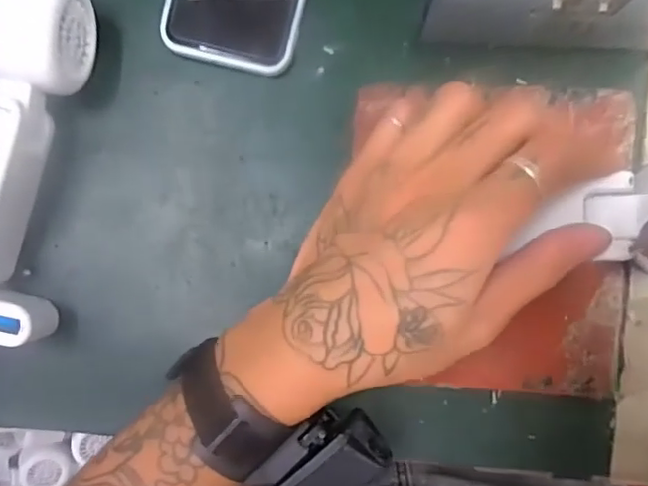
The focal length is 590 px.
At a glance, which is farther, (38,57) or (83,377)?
(83,377)

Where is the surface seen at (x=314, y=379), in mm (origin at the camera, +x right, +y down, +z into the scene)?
(-4, 58, 246)

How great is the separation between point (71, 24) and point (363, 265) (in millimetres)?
197

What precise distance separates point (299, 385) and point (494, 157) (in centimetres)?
12.2

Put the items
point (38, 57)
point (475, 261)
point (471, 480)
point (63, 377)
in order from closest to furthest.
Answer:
point (475, 261)
point (38, 57)
point (63, 377)
point (471, 480)

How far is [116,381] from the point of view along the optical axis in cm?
33.1

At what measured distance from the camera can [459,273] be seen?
0.232m

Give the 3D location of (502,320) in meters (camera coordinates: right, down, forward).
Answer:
(0.074, 0.034, 0.252)

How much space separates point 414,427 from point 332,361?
0.114 metres

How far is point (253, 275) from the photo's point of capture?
1.098 ft

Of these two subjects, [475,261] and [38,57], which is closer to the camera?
[475,261]

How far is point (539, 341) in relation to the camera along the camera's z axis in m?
0.292

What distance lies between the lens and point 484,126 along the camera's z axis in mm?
251

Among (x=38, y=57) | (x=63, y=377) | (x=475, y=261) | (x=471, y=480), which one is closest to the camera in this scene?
(x=475, y=261)

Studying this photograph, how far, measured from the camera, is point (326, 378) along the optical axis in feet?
0.808

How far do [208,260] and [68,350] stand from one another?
9.6cm

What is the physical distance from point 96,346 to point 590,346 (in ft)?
0.863

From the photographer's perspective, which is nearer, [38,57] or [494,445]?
[38,57]

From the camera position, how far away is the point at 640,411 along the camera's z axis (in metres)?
0.323

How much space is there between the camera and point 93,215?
338 mm

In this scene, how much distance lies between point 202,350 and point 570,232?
0.553 ft

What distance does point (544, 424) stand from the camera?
1.083 feet

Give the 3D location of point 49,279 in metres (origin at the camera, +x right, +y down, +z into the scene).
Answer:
(-0.160, 0.022, 0.334)
